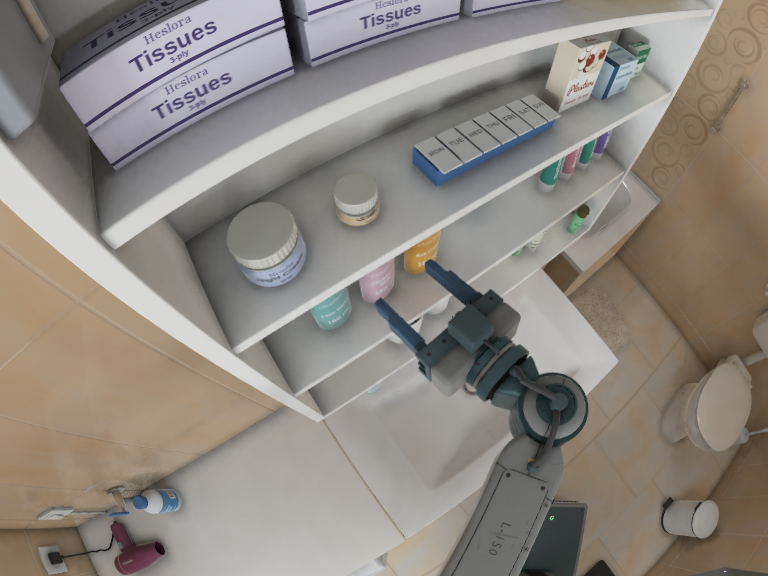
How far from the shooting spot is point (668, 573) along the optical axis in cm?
118.8

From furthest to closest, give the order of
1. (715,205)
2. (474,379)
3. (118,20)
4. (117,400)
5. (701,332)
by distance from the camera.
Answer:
1. (701,332)
2. (715,205)
3. (117,400)
4. (474,379)
5. (118,20)

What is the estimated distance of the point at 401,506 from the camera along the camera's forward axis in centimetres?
85.9

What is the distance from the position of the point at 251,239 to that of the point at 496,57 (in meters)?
0.22

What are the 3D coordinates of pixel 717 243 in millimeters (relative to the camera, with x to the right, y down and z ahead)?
(1673, -223, 1420)

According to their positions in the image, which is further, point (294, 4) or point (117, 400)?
point (117, 400)

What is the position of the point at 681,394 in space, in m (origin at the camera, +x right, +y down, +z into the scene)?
(1.709, 0.612, 1.699)

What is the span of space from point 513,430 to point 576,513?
145.9 centimetres

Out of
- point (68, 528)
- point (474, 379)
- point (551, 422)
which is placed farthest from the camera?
point (68, 528)

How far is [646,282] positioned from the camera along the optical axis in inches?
79.46

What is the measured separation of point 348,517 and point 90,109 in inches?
38.47

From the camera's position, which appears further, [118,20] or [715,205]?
[715,205]

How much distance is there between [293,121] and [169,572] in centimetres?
119.7

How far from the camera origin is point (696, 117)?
3.951 ft

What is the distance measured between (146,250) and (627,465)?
2233 millimetres

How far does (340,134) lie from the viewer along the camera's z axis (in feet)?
1.21

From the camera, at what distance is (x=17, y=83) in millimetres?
76

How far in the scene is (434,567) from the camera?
58.00 inches

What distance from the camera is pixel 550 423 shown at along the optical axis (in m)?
0.31

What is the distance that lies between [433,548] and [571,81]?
1.86 meters

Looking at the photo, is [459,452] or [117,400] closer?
[117,400]

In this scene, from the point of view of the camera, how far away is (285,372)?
0.51 metres

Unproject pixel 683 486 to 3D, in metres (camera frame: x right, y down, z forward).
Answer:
(1.697, 1.124, 1.516)
